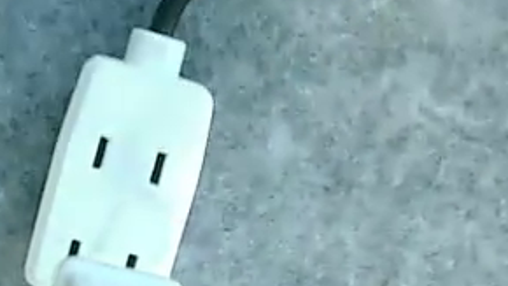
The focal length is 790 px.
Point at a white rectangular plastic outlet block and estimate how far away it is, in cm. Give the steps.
Pixel: (127, 164)
Edges: (54, 149), (195, 187)
Size in pixels = √((195 − 54)² + (187 − 149)²) = 146 px
Actual size ≈ 3.1 cm
Depth = focal length × actual size / size in pixels = 790 × 3.1 / 146 = 16.8 cm
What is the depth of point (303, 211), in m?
0.184
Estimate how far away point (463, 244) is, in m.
0.187
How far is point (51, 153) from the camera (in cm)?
18.0
